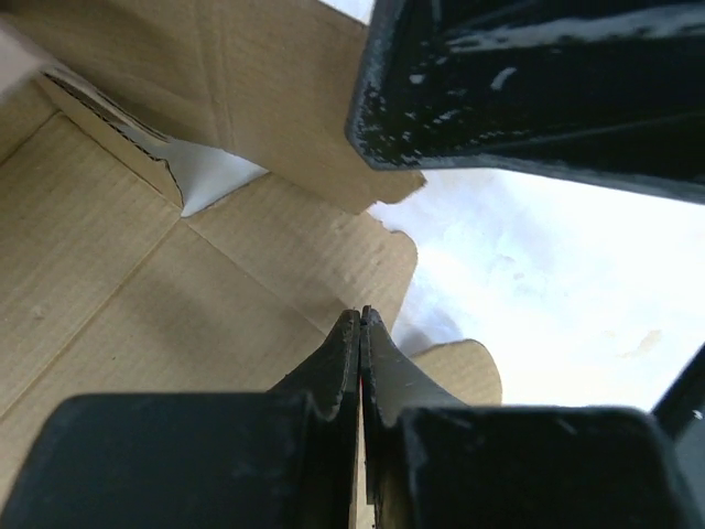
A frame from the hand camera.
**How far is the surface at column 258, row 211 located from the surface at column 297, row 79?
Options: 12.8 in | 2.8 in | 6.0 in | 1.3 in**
2.8 in

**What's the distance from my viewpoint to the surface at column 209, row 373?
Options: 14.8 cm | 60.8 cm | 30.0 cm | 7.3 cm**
14.8 cm

